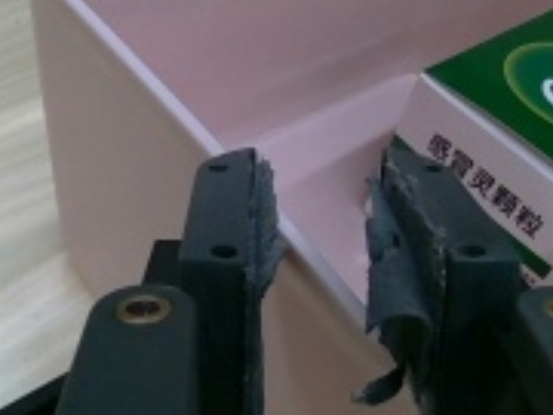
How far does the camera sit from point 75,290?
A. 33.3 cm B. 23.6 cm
B
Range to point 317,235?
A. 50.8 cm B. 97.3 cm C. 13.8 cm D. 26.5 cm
D
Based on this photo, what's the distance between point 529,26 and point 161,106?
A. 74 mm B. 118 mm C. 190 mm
C
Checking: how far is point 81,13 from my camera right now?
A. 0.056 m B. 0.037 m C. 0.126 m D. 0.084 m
C
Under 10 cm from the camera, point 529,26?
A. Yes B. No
B
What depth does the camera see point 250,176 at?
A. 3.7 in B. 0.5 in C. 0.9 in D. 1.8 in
A
